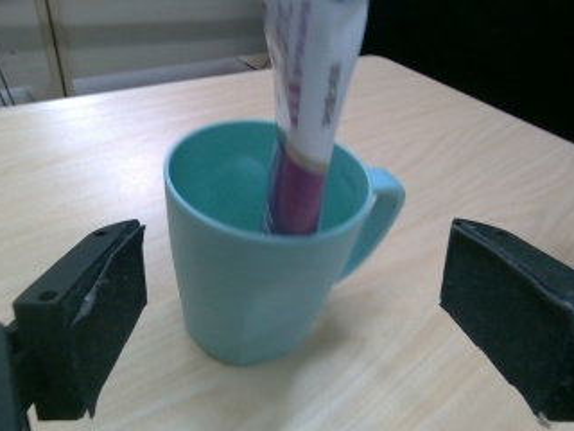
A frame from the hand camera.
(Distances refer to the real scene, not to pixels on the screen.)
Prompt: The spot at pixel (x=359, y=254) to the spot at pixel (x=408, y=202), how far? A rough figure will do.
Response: approx 14 centimeters

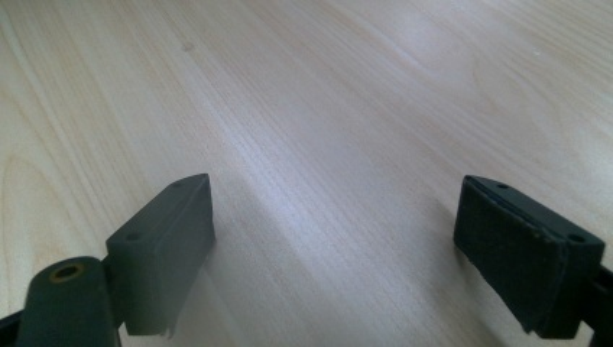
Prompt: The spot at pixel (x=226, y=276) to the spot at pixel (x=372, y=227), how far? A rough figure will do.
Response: approx 5 centimeters

